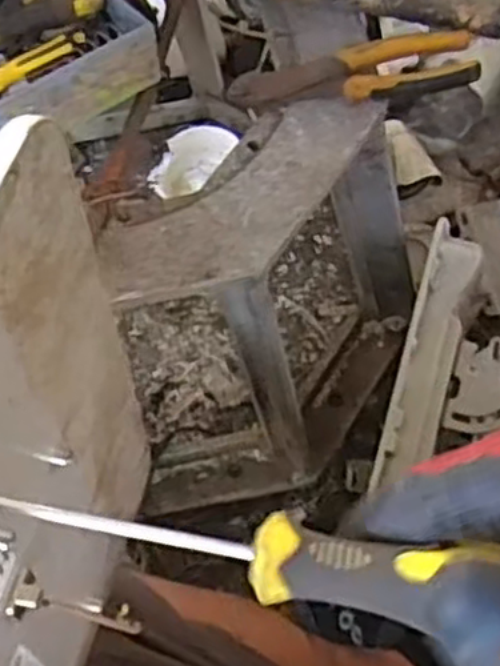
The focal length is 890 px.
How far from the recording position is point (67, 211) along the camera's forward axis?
12.41 inches

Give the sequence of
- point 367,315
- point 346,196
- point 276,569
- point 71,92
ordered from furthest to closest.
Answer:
point 367,315 > point 346,196 > point 71,92 > point 276,569

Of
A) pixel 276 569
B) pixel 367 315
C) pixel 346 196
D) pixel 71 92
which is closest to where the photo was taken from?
pixel 276 569

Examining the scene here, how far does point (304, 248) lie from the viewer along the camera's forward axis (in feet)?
3.209

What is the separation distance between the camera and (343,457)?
90.8 centimetres

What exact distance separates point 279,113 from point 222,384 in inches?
14.83

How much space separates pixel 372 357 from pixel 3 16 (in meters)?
0.478

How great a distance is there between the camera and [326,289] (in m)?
0.960

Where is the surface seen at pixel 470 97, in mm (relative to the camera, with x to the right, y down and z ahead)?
(243, -259, 962)

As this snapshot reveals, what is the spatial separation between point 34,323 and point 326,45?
434 millimetres

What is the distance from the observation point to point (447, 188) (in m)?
0.975

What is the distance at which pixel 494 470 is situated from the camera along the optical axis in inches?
7.94

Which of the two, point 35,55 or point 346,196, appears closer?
point 35,55

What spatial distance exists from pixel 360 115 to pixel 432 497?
0.453 metres

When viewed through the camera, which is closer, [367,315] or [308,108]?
[308,108]

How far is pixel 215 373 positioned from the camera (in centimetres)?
93.3

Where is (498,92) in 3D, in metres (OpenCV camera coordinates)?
(0.273, -0.264, 0.957)

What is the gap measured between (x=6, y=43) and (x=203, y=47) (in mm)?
314

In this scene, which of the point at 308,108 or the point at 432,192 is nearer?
the point at 308,108

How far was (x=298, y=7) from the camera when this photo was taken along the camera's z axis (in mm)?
658

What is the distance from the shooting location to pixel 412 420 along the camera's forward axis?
0.752m

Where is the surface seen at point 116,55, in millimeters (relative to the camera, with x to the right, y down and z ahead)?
(-93, -192, 602)

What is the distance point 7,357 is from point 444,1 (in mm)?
458
